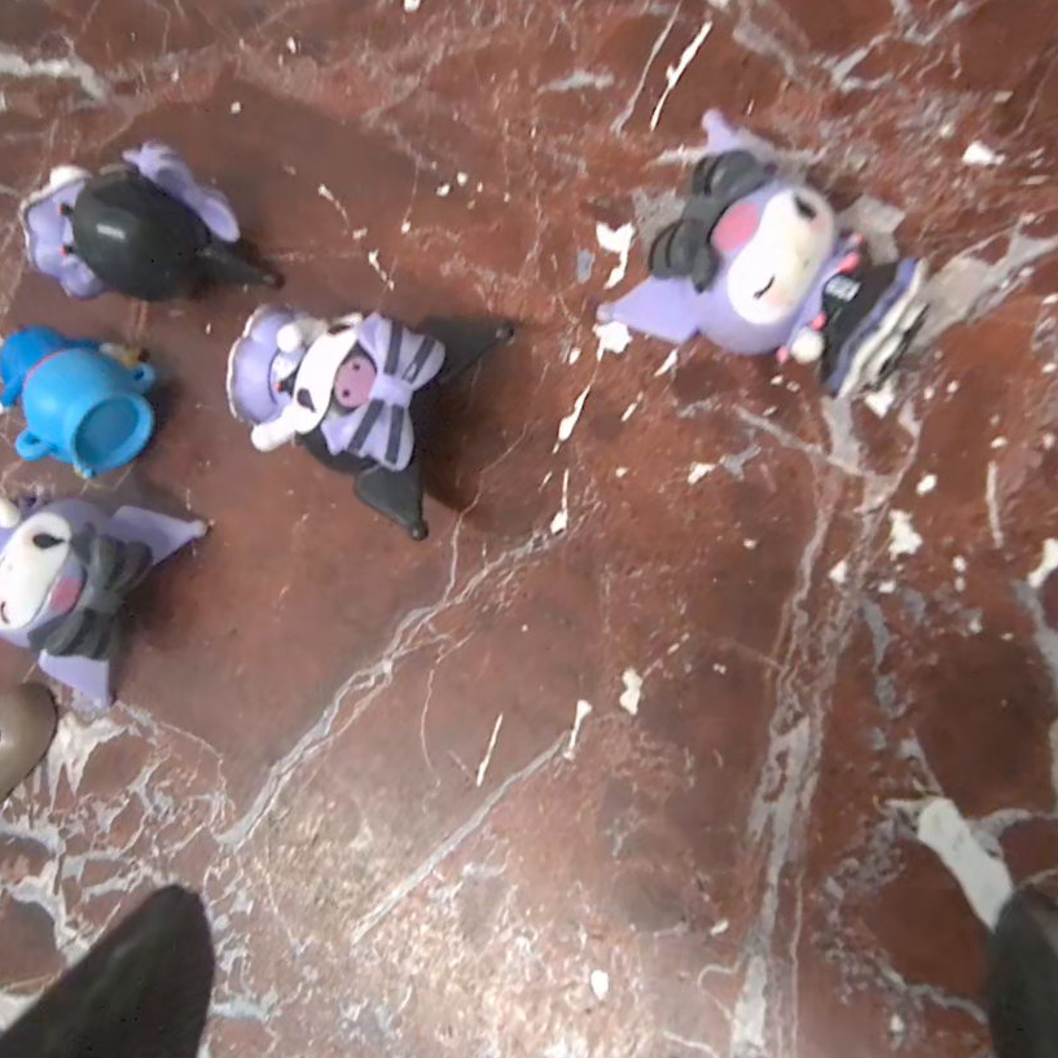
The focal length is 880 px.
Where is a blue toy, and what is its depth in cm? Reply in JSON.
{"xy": [78, 386], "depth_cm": 23.6}
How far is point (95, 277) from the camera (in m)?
0.258
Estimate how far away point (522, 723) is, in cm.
20.2
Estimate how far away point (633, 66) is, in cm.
24.1
